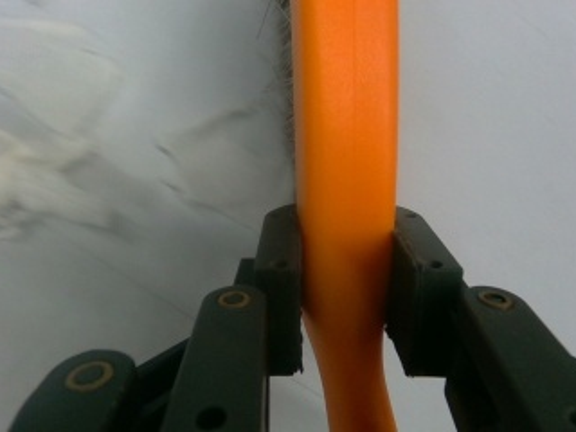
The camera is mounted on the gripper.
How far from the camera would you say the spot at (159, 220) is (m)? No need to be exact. 0.15 m
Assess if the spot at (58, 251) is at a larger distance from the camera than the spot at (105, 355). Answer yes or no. yes
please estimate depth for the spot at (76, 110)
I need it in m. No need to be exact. 0.14 m
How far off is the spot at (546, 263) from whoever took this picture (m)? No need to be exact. 0.18 m
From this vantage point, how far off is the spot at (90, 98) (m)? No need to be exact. 0.14 m
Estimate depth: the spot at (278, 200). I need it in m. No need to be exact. 0.15 m
